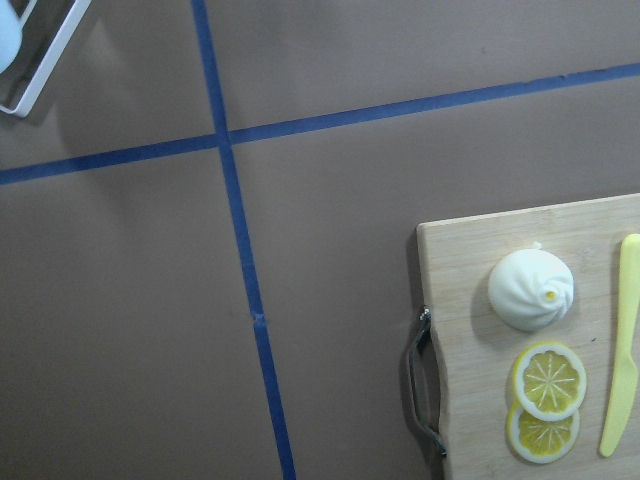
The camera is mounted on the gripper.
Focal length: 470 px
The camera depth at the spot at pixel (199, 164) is 338 millimeters.
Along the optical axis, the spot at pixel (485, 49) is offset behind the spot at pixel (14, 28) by 77 millimeters.
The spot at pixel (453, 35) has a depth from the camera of 351 millimeters.
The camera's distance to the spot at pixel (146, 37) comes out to 330 millimeters.
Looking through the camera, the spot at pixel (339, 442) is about 357 millimeters away.
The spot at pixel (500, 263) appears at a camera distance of 331 millimeters.
